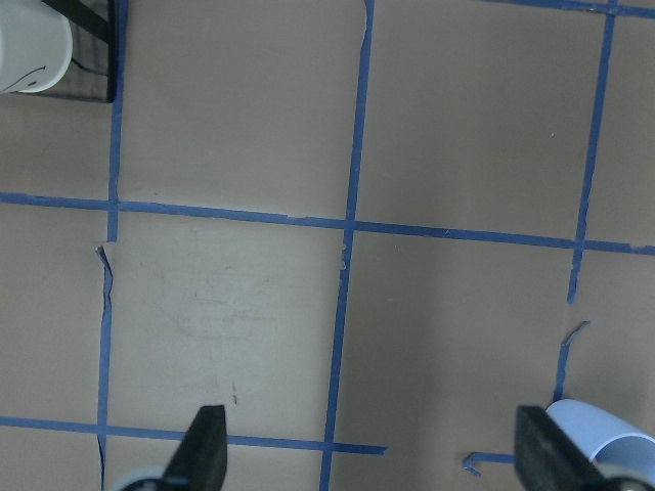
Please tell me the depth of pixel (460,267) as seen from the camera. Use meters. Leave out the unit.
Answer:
0.496
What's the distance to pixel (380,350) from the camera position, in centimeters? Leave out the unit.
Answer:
50.3
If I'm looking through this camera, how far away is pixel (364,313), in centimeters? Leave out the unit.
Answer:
49.9
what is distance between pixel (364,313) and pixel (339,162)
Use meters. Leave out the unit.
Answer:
0.160
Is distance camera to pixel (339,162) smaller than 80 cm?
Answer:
yes
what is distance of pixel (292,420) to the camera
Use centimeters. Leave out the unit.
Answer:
50.7
